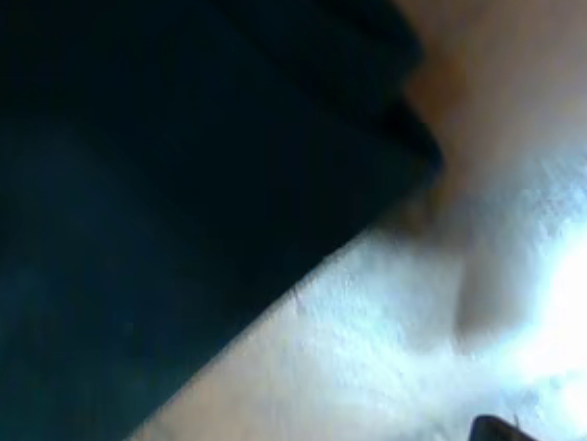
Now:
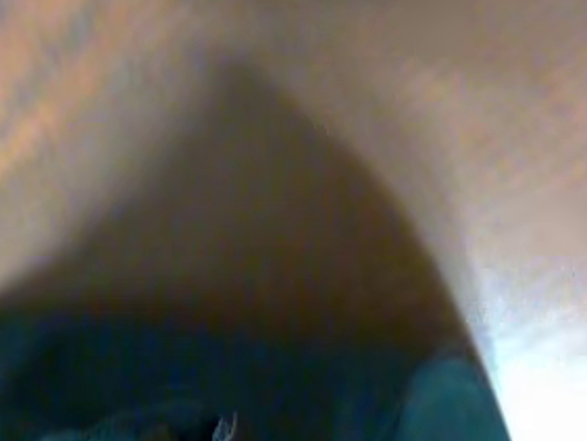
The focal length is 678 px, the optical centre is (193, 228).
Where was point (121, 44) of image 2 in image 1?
out of view
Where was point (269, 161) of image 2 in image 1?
out of view
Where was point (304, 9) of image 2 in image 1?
out of view
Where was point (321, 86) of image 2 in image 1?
out of view
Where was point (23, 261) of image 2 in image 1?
out of view
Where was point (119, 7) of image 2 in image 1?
out of view
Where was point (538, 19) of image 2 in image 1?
out of view
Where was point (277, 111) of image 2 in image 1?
out of view
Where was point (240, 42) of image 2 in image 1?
out of view
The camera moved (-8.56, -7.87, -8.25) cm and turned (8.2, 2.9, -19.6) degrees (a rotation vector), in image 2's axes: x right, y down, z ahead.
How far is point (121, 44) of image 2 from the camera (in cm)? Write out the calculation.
In image 1: out of view, so can't triangulate
Depth ~ 19.3 cm
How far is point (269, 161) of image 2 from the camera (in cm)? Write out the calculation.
In image 1: out of view, so can't triangulate
Depth ~ 18.7 cm
